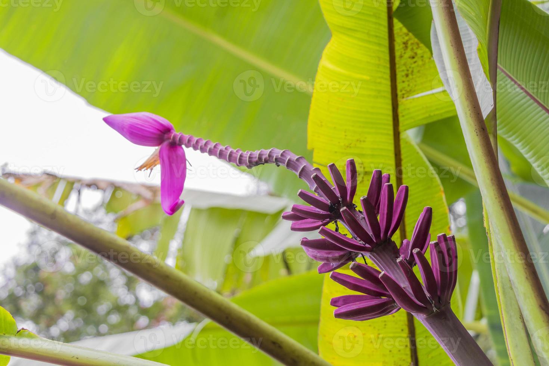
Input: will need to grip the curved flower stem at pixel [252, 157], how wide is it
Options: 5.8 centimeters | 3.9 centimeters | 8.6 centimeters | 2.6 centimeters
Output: 2.6 centimeters
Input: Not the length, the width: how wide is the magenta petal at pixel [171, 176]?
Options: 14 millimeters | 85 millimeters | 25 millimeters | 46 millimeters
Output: 46 millimeters
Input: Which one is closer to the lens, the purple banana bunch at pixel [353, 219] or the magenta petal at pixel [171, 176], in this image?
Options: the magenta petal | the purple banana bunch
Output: the purple banana bunch
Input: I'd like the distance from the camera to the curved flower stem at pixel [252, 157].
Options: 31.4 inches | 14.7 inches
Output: 31.4 inches
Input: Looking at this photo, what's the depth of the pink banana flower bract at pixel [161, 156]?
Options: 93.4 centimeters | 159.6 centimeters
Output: 93.4 centimeters
